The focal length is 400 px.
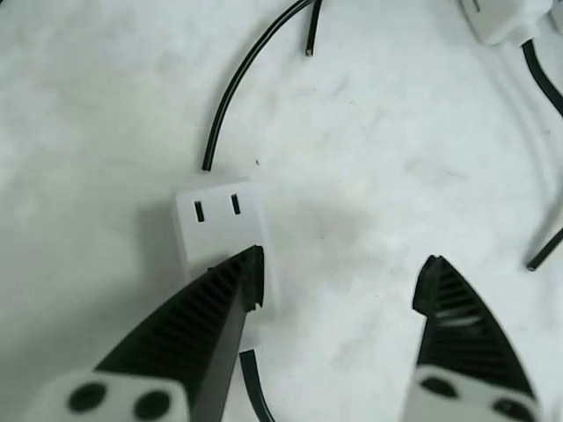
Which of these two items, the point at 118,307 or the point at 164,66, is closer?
the point at 118,307

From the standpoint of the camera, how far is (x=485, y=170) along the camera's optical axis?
176mm

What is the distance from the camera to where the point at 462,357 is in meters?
0.083

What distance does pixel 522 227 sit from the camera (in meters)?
0.173

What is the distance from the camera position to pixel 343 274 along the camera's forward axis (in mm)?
156

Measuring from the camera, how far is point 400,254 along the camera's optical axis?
16.2 centimetres

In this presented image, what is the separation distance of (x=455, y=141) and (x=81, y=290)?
16.2cm

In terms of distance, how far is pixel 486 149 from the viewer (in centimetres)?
17.8

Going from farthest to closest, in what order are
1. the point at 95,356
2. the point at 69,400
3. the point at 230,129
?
the point at 230,129
the point at 95,356
the point at 69,400

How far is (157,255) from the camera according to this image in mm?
147

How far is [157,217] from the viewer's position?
0.491 ft

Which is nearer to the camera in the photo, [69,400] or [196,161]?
[69,400]

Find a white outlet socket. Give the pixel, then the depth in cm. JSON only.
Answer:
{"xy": [219, 220], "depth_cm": 13.3}

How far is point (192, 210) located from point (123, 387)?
2.59 inches

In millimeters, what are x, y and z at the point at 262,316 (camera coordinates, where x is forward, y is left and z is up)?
(131, 5, -36)

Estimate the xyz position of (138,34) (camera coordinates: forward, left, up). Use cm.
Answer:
(16.6, 5.7, 7.1)

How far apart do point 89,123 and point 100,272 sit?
0.188 ft

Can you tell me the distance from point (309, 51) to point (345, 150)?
4.6 centimetres
